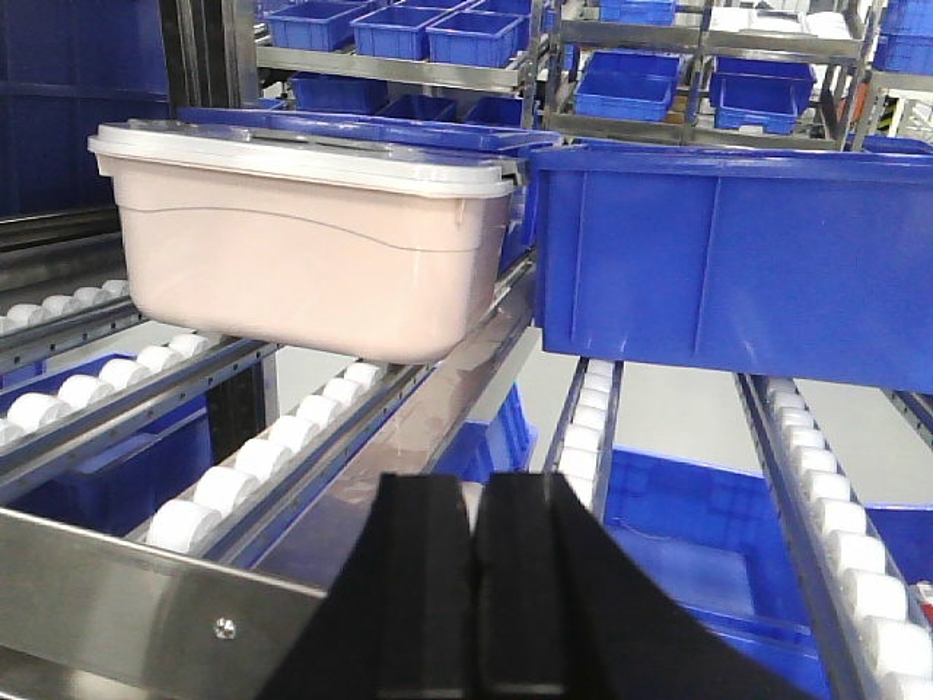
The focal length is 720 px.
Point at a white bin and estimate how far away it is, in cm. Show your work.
Location: (338, 248)
Edges: (120, 212), (496, 269)
Size in the image = √((496 - 120)² + (269 - 212)²) = 380 px
Actual size ≈ 28.7 cm
Distance from the camera = focal length · actual size / size in the image = 720 · 28.7 / 380 = 54.4 cm
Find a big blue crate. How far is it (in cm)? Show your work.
Location: (736, 261)
Edges: (727, 369), (737, 150)
Size in the image = √((737 - 727)² + (369 - 150)²) = 219 px
Actual size ≈ 17.1 cm
Distance from the camera = focal length · actual size / size in the image = 720 · 17.1 / 219 = 56.2 cm
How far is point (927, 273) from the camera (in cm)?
53.2
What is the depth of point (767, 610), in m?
1.075
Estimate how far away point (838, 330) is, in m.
0.559
